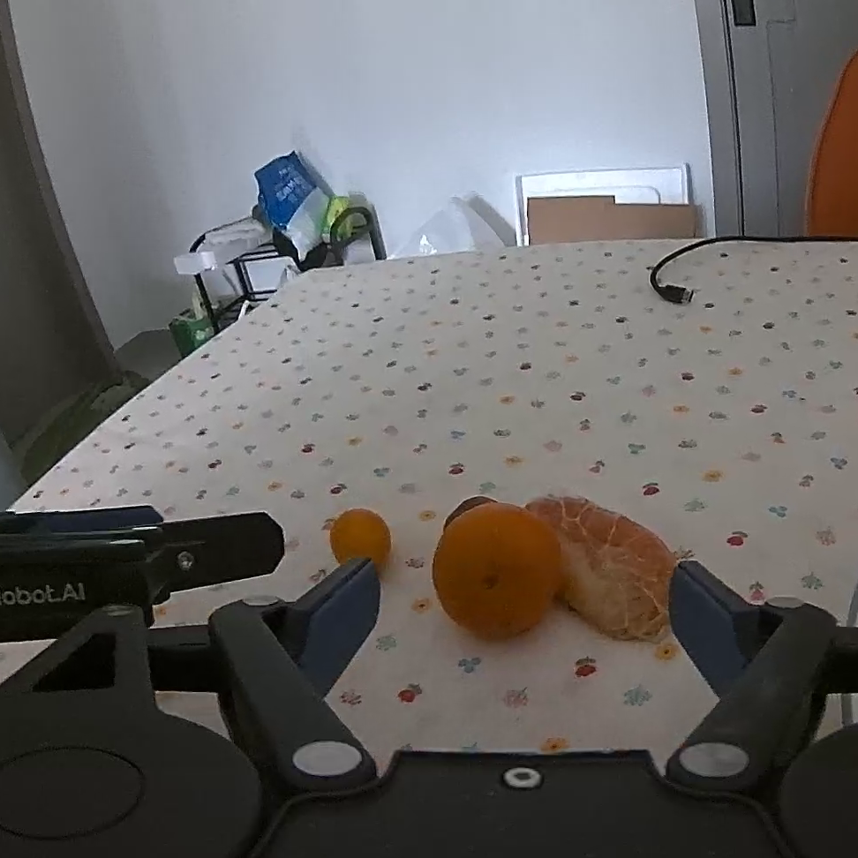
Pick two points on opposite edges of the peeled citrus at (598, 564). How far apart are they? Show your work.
True span: about 3.8 cm
Edge pixels: (572, 610), (626, 516)
Span in pixels = sqrt((626 - 572)^2 + (610 - 516)^2) = 108 px
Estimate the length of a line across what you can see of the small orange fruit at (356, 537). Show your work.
True span: about 2.6 cm
Edge pixels: (328, 530), (392, 546)
Span in pixels = sqrt((392 - 328)^2 + (546 - 530)^2) = 66 px
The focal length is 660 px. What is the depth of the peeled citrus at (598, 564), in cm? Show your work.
Distance = focal length * true span / span in pixels = 660 * 3.8 / 108 = 23.2 cm
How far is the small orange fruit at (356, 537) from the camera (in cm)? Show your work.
Distance = focal length * true span / span in pixels = 660 * 2.6 / 66 = 26.0 cm
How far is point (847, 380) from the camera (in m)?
0.308
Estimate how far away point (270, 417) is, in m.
0.378
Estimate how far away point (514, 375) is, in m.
0.368
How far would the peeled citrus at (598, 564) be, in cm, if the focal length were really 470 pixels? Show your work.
Distance = focal length * true span / span in pixels = 470 * 3.8 / 108 = 16.5 cm
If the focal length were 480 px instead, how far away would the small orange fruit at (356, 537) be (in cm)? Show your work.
Distance = focal length * true span / span in pixels = 480 * 2.6 / 66 = 18.9 cm
